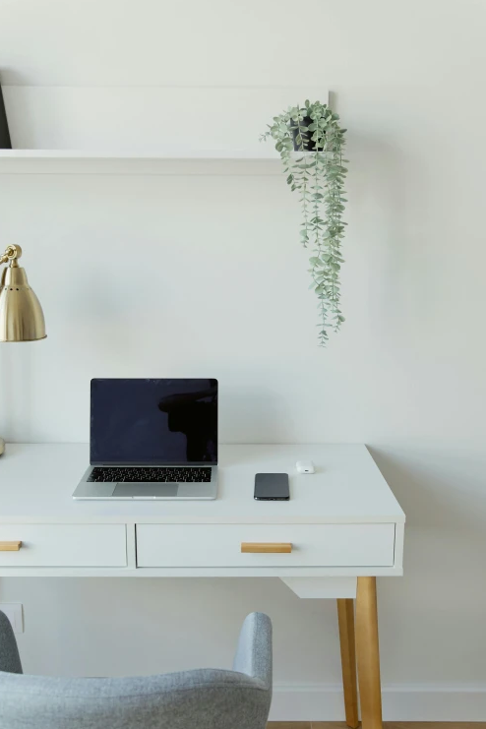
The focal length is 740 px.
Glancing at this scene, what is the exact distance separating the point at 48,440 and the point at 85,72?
98cm

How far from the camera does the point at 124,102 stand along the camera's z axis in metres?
1.88

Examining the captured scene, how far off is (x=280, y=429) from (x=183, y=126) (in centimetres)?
84

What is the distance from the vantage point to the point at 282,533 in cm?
162

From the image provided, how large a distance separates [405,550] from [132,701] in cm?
134

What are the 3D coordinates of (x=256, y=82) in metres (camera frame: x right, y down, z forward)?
(0.03, -0.72, 1.89)

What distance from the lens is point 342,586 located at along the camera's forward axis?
5.49 feet

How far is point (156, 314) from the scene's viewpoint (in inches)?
79.3

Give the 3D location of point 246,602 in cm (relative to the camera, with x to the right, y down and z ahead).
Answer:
(1, 69, 216)

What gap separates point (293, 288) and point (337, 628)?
1.01 meters

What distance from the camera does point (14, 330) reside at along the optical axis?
1770 millimetres

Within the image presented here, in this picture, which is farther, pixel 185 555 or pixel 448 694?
pixel 448 694

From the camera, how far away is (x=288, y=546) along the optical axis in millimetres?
1609

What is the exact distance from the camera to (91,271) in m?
2.00

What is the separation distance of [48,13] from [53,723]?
1.64 metres

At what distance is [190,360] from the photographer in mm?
2035

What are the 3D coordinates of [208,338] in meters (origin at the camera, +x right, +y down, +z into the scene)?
(-0.09, -0.07, 2.02)

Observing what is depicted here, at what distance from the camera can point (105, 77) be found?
1891 mm

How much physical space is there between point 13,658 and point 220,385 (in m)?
0.87

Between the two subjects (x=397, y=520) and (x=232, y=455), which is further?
(x=232, y=455)

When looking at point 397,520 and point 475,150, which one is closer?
point 397,520
